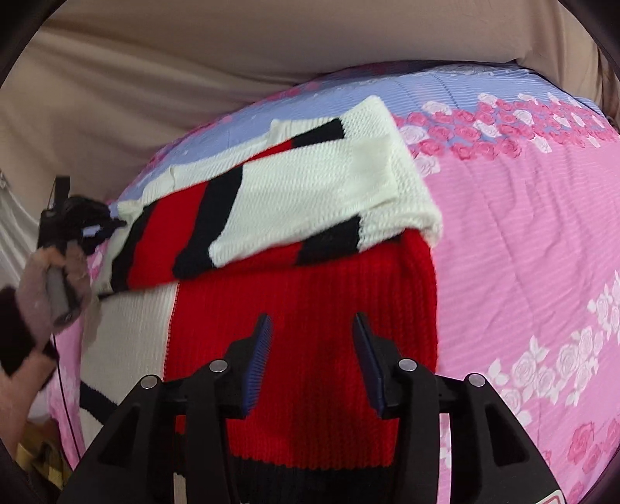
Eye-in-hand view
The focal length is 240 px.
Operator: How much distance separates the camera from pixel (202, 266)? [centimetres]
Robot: 20.5
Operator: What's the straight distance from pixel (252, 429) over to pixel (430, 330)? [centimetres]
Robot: 13.5
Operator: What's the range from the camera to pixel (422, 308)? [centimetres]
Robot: 13.2
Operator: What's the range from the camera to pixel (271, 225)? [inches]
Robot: 7.6
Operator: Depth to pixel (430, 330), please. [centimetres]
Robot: 12.4
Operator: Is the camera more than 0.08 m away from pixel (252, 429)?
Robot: Yes
